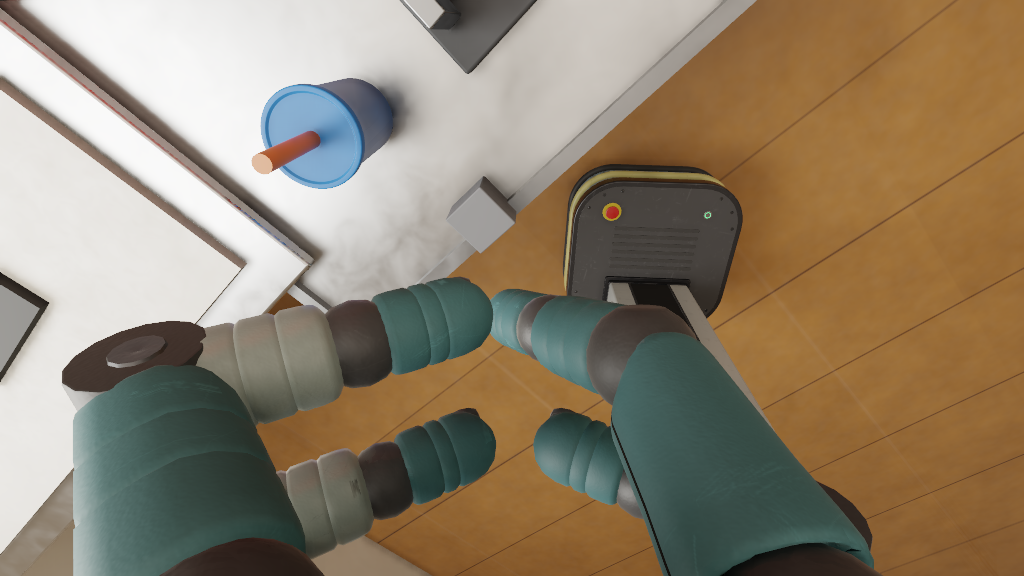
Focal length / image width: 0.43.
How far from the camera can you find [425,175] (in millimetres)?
574

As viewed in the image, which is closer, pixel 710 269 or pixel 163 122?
pixel 163 122

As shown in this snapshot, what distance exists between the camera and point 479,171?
0.569 meters

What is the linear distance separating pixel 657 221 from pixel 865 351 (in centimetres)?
108.0

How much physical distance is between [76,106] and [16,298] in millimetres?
291

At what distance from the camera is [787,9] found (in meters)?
1.166

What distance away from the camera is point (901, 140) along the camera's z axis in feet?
4.287

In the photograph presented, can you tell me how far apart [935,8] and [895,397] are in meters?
1.324

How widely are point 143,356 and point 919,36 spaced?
1.694 meters

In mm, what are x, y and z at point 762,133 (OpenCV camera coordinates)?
(710, -438, 1312)

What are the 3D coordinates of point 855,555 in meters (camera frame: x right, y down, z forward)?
(0.034, 0.026, 0.045)

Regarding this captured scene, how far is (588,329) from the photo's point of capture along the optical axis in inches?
3.27

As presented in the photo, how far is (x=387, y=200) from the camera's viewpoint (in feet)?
1.942

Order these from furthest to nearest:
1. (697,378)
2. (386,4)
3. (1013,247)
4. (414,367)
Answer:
(1013,247) > (386,4) > (414,367) > (697,378)

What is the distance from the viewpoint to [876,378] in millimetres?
1714

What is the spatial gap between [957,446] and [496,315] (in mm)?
2583

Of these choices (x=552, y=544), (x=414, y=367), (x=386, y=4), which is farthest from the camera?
(x=552, y=544)

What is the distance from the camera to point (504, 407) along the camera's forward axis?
1854mm

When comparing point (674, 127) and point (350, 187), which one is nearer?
point (350, 187)

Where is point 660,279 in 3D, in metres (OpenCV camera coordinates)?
(0.406, -0.023, 1.266)

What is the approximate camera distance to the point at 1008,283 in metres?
1.508

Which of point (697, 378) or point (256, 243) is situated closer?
point (697, 378)

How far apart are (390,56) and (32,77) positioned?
0.392 m
